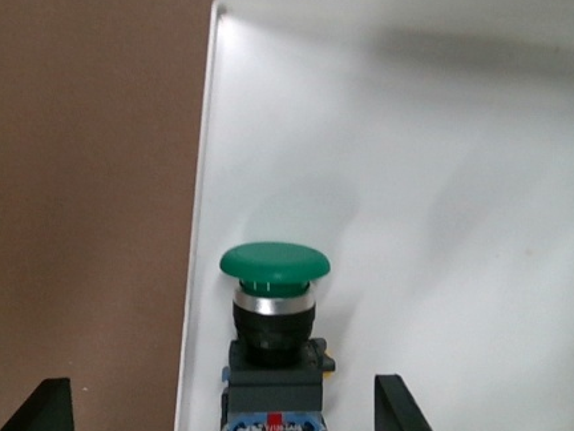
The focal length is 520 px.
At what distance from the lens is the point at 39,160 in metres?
0.27

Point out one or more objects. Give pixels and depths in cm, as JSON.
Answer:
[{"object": "button", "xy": [275, 342], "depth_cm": 17.1}]

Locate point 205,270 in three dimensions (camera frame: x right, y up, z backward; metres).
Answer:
(-0.032, -0.021, -0.199)

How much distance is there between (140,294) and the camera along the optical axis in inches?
11.17

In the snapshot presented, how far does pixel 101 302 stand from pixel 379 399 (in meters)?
0.19

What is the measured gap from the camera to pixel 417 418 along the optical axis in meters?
0.12

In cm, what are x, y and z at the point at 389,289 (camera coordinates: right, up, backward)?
(4.1, -3.0, -21.1)

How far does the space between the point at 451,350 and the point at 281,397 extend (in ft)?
0.27

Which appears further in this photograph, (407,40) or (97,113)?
(97,113)

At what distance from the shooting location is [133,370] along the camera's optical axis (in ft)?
0.95

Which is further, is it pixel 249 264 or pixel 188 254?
pixel 188 254

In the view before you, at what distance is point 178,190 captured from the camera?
278 mm

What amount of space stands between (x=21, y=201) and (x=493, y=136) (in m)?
0.24

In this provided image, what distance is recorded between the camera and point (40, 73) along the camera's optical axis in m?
0.26

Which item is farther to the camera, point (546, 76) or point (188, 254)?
point (188, 254)

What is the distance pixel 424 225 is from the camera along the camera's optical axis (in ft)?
0.68

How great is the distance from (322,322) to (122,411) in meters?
0.15

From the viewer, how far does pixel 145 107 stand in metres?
0.27
